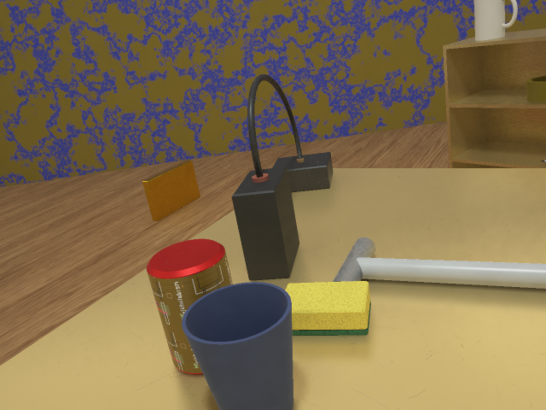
Question: Between the hammer at (437, 270) and the spot at (177, 339), how far is it?
Answer: ~28.0 centimeters

Question: Which is at less depth: the cup at (250, 360) or the sponge at (330, 308)?
Answer: the cup

Question: Determine whether the hammer at (437, 270) is positioned at a distance of less than 78 centimeters from the camera.
Answer: yes

Question: Tell me how far into the scene the spot at (277, 137) sits, measured from the camera.
Answer: ~391.3 centimeters

